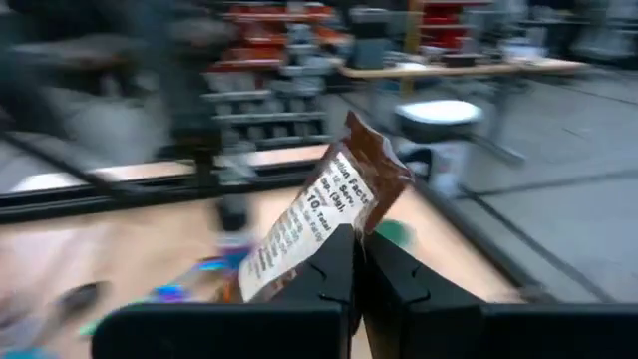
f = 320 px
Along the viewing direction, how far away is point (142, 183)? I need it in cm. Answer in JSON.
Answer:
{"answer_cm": 57.9}
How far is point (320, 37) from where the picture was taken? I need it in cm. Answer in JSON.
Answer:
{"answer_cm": 204.2}
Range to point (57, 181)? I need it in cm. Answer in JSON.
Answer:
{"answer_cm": 61.4}
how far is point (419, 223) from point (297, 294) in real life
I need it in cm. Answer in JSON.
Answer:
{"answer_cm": 46.6}
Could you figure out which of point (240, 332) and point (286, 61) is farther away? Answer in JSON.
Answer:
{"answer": "point (286, 61)"}
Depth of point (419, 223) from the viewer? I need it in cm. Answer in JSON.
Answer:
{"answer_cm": 49.7}
